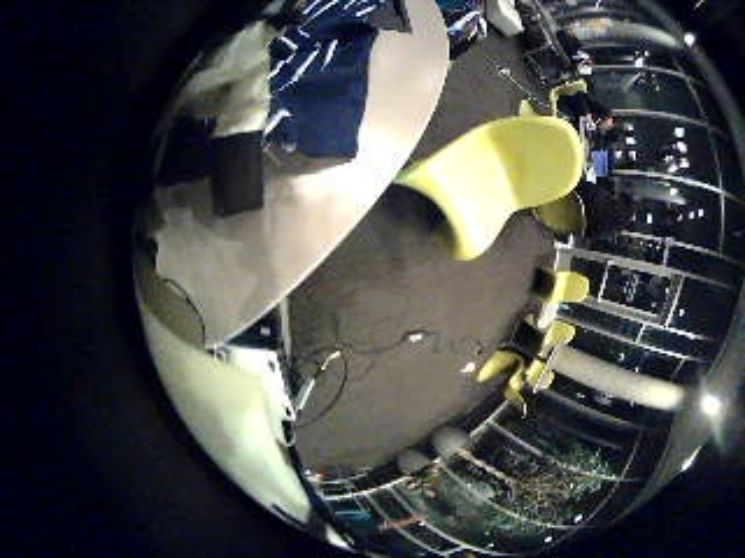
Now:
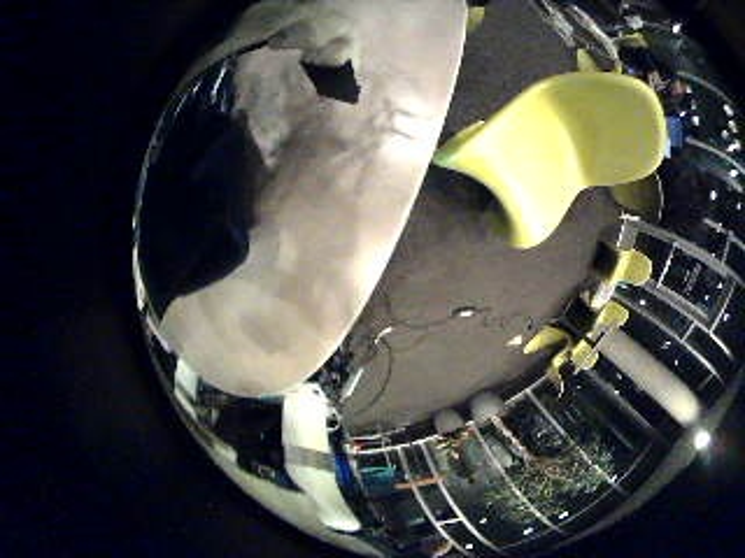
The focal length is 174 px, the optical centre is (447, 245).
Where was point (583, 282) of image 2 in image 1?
[525, 307]
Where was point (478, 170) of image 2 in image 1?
[429, 187]
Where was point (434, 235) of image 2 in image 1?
[382, 254]
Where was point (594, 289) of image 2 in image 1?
[538, 311]
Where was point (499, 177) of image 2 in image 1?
[445, 195]
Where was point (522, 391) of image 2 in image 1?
[484, 421]
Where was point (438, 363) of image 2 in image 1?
[392, 396]
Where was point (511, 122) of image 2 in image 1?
[457, 152]
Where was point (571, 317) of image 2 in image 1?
[519, 340]
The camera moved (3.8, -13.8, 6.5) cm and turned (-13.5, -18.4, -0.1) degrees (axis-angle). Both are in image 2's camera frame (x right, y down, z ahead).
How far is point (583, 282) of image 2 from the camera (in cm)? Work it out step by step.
Same point in image 1: (525, 307)
Lens distortion: too large to triangulate
Estimated depth ≈ 207.9 cm
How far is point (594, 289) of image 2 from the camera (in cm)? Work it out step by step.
Same point in image 1: (538, 311)
Lens distortion: too large to triangulate
Estimated depth ≈ 245.2 cm
